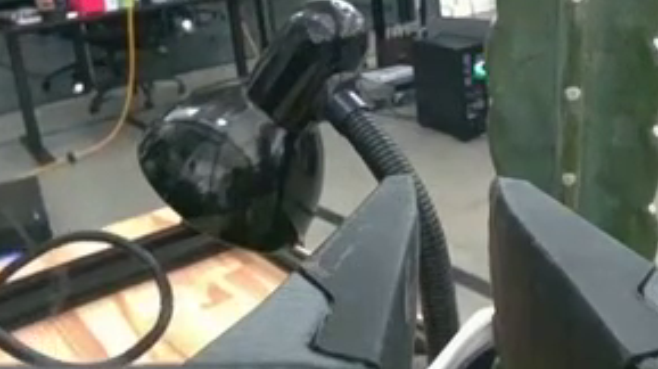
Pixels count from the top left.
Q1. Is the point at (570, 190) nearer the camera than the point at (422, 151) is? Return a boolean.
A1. true

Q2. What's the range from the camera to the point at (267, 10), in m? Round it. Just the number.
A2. 4.7

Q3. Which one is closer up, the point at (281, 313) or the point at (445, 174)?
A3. point at (281, 313)

